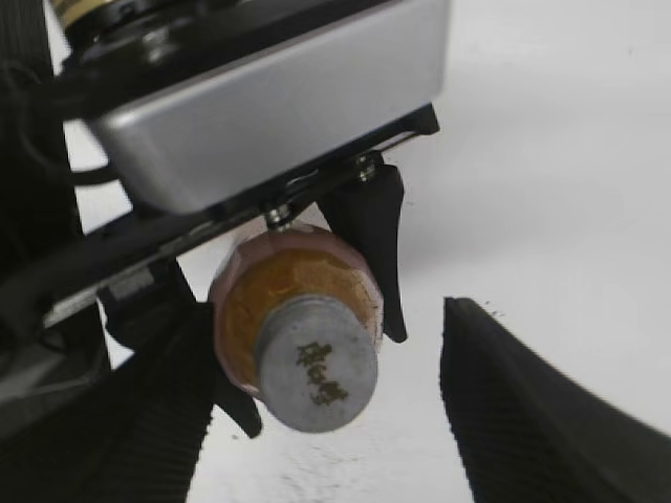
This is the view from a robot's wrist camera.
what is distance of the cap @ (317, 363) to the camera
1) 9.4 inches
2) 4.6 inches
Answer: 2)
Could you estimate how far the point at (346, 38) is from the camera?
1) 16.2 inches
2) 3.6 inches
3) 5.9 inches
4) 9.8 inches
Answer: 2)
What distance is the point at (415, 118) from the camera at?
1) 7.3 inches
2) 13.8 inches
Answer: 1)
Which is farther away in this picture, the point at (527, 245) or the point at (346, 257)?
1) the point at (527, 245)
2) the point at (346, 257)
Answer: 1)
Estimate the camera's range to the point at (470, 110).
1) 13.5 inches
2) 9.3 inches
Answer: 1)
